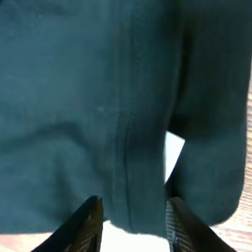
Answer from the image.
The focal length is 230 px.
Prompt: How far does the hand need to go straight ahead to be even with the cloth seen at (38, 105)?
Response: 8.3 centimeters

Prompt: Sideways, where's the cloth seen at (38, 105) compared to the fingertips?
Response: Left by 7.0 centimeters

